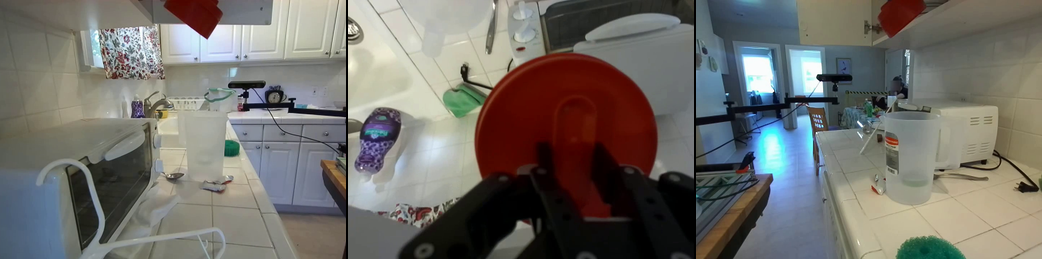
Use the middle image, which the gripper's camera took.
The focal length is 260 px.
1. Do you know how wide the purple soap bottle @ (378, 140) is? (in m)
It's about 0.098 m across.
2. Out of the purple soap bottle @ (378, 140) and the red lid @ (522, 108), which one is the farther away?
My answer is the purple soap bottle.
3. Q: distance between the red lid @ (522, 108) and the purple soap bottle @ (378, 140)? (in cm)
Around 71.4 cm, point to point.
